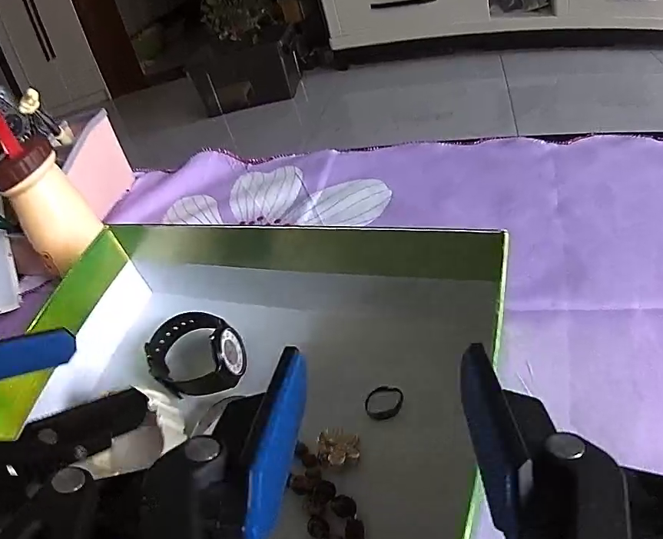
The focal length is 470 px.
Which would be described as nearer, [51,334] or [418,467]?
[51,334]

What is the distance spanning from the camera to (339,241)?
25.2cm

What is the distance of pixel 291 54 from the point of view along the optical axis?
1.63 m

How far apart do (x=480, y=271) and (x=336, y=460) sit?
0.12m

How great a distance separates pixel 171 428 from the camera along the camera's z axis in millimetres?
245

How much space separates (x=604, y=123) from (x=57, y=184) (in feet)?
4.26

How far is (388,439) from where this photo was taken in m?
0.23

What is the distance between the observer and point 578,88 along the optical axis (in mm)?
1265

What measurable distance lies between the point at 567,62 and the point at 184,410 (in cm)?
165.0

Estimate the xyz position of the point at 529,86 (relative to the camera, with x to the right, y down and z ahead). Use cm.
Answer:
(62.6, -58.4, 133.6)

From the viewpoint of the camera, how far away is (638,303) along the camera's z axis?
0.24 m

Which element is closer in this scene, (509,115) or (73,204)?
(73,204)

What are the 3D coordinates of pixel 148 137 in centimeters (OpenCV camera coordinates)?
(-78.0, -53.8, 183.3)

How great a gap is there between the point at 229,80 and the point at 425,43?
29.80 inches

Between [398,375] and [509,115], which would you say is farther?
[509,115]

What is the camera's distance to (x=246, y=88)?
1.65 m

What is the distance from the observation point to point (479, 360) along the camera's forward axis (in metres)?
0.11

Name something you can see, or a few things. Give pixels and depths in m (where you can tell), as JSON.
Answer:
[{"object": "green-walled box", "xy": [309, 243], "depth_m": 0.260}, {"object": "small black ring", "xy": [384, 402]}, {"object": "dark bead bracelet", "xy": [329, 504]}, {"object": "black watch", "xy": [198, 354], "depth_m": 0.309}]
